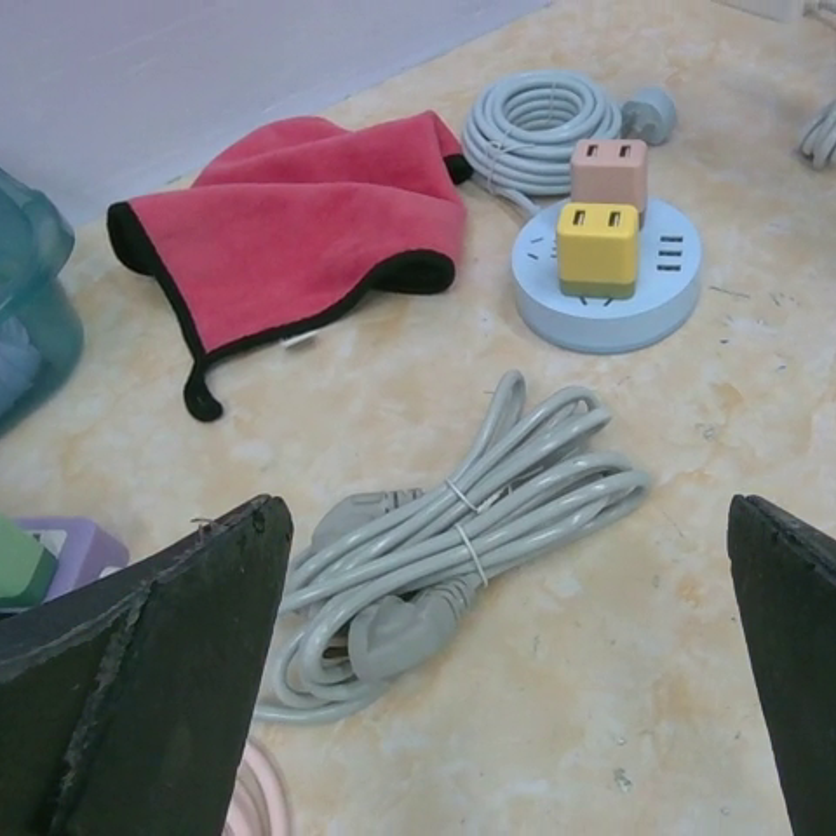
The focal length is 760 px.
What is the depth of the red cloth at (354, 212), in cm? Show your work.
True size: about 21.7 cm
Edge pixels: (172, 307), (462, 157)
Apparent size = sqrt((462 - 172)^2 + (307 - 157)^2) = 326 px
Distance = focal length * true size / apparent size = 760 * 21.7 / 326 = 50.6 cm
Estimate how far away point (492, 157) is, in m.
0.495
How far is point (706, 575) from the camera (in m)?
0.338
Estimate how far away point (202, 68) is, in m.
0.578
